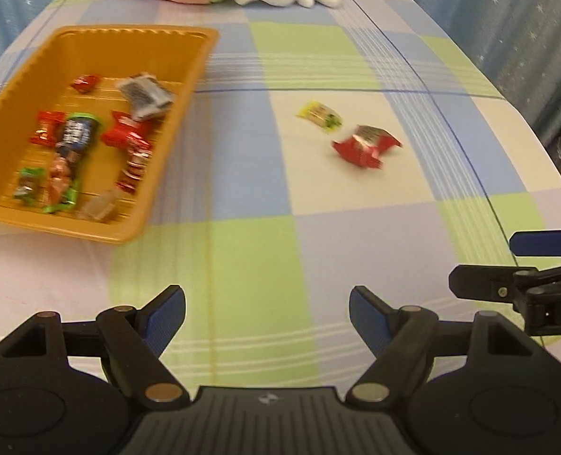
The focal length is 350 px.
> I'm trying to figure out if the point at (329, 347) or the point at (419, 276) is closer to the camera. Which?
the point at (329, 347)
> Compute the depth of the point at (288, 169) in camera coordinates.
32.8 cm
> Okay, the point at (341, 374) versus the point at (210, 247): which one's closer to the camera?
the point at (341, 374)
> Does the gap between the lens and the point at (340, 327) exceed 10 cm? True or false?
true
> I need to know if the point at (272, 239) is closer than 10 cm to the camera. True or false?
false
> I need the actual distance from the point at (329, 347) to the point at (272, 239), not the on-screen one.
9.8 cm
